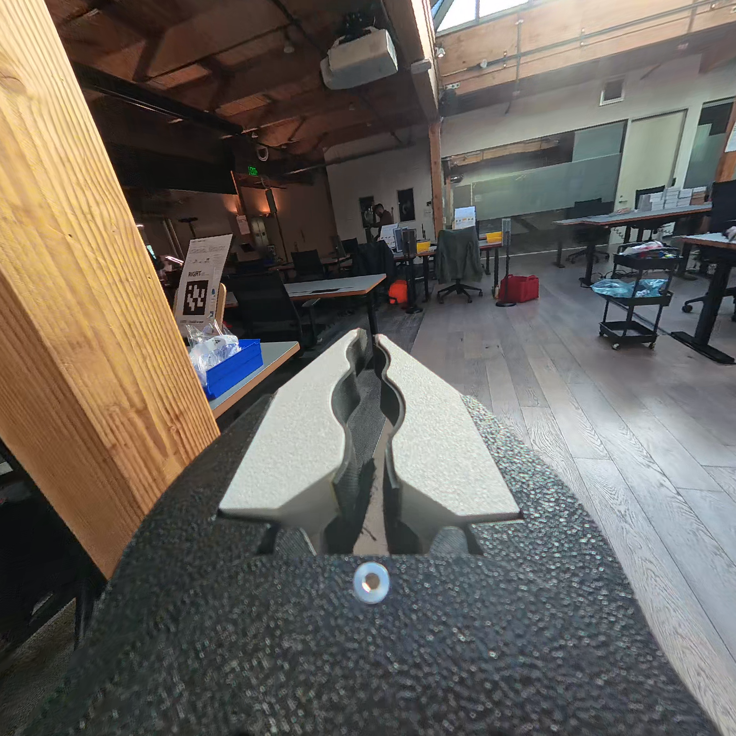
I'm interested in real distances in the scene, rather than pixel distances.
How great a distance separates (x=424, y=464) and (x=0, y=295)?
421mm

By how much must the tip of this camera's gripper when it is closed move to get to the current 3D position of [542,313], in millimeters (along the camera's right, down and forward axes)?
(1997, -611, 3388)

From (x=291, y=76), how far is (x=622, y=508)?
5959 mm

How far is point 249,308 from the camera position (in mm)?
2368

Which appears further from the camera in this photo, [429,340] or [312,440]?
[429,340]

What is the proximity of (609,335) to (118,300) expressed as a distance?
320.5cm

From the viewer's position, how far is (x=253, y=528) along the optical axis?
6.1 centimetres

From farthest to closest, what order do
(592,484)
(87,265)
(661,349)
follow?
(661,349), (592,484), (87,265)

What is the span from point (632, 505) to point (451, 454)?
5.432 feet

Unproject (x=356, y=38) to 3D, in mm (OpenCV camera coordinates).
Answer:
(-110, -3093, 2899)

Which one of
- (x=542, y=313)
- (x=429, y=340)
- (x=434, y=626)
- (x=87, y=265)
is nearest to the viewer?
(x=434, y=626)

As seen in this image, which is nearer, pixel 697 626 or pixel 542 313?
pixel 697 626

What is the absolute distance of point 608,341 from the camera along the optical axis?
103.20 inches

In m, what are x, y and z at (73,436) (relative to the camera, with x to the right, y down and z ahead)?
(-0.331, 0.077, 0.347)

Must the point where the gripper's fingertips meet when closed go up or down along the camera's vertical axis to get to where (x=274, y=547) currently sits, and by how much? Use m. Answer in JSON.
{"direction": "down", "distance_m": 0.049}

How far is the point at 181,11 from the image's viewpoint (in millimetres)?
3174

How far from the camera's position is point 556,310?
3.55m

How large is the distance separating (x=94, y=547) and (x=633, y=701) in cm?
64.7

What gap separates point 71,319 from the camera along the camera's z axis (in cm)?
33.0

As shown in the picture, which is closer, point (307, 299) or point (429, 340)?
point (307, 299)

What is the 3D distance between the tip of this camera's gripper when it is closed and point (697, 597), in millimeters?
1464

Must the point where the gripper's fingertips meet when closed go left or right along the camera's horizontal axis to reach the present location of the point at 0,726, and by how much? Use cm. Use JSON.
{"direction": "left", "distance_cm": 107.5}

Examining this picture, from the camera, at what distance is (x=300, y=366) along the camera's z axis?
8.832 ft

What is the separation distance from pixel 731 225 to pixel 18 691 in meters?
4.99

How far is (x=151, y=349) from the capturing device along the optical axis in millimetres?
415

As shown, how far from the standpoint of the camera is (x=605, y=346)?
2.56m

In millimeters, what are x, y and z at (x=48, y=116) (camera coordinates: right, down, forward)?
(-326, -256, 315)
